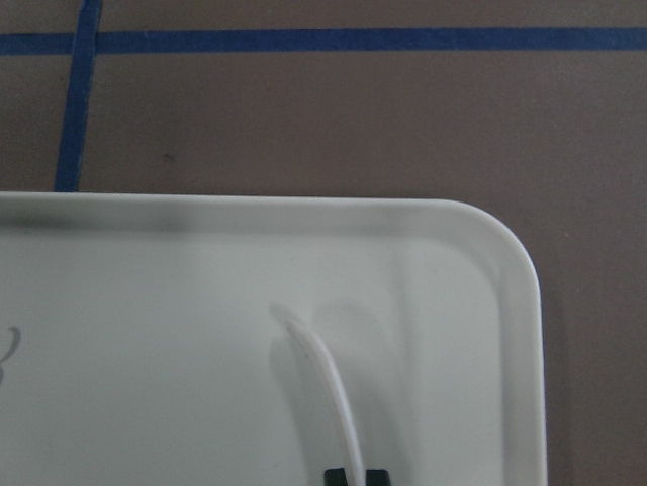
[request] Give me the range from the camera to the surface at [399, 381]. Give it in cm.
[reply] 16.7 cm
[request] What's the distance to the surface at [537, 324] from the camera position (cm)?
[reply] 16.9 cm
[request] How much is the distance from the surface at [399, 381] to the surface at [12, 260] (cm)?
[reply] 15.4 cm
[request] Report the depth difference of the surface at [122, 67] with respect to the surface at [559, 357]. Give it in cm.
[reply] 3.0 cm
[request] Say whether the surface at [197, 455] is located less than 10 cm from the camera that shot this. Answer yes or no.
[reply] no
[request] Estimate depth: the surface at [269, 103]. Give it in cm.
[reply] 19.1 cm
[request] How much distance separates the camera from the surface at [12, 260] (cm)?
[reply] 18.2 cm
[request] In three-dimensional space, how far apart are the surface at [537, 324] and the surface at [197, 455] (cm)?
[reply] 12.9 cm
